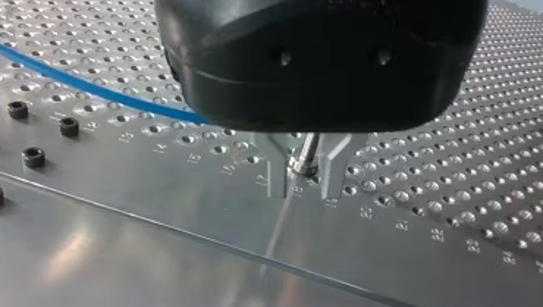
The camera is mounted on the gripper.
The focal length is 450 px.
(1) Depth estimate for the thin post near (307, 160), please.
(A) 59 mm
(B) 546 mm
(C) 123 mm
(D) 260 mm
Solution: (D)
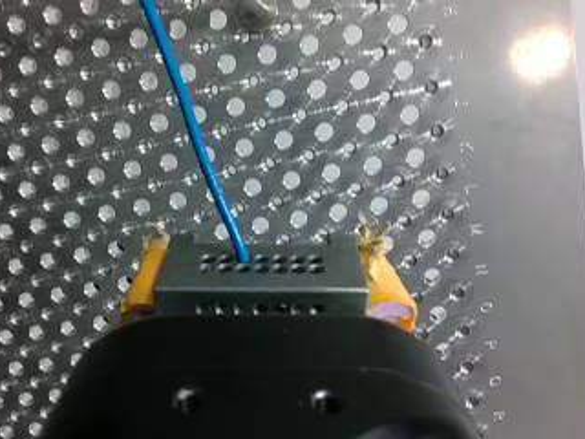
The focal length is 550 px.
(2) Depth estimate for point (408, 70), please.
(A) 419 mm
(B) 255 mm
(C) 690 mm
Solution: (B)
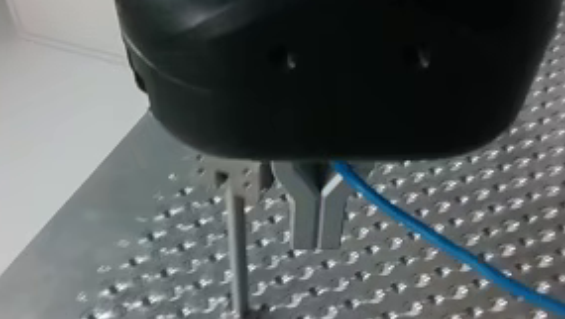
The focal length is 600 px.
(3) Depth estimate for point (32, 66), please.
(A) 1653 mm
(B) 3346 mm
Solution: (A)
